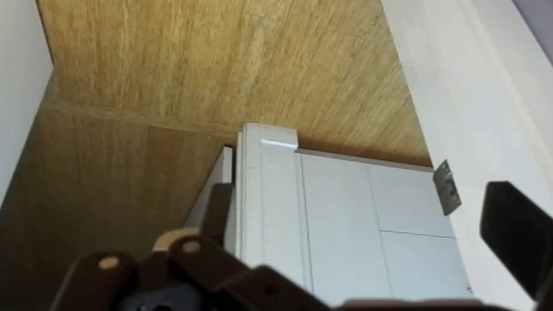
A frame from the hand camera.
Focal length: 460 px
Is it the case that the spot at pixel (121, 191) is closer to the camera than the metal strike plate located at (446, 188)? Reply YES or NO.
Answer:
NO.
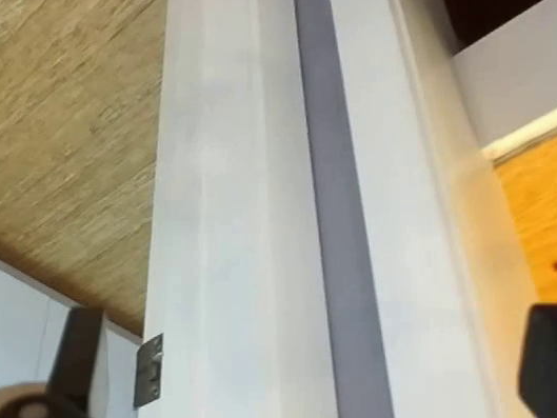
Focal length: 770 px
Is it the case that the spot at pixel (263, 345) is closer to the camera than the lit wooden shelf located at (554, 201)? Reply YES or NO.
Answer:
YES.
